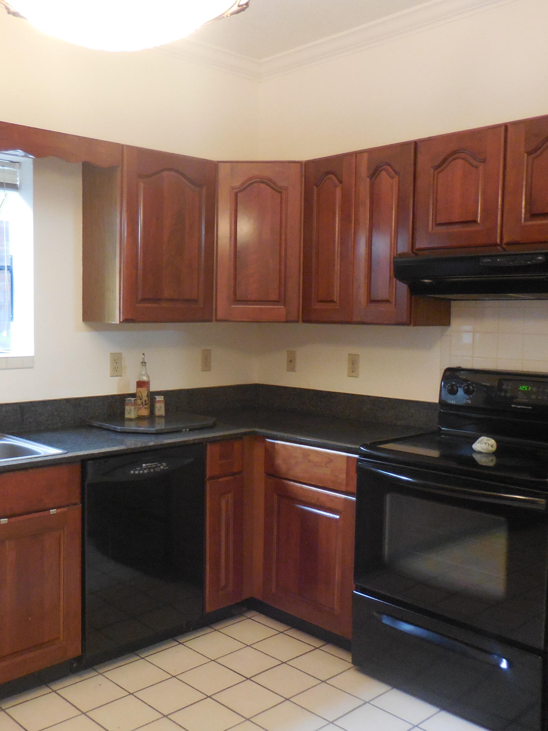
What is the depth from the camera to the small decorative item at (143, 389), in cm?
339.8
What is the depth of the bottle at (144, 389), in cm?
339.8
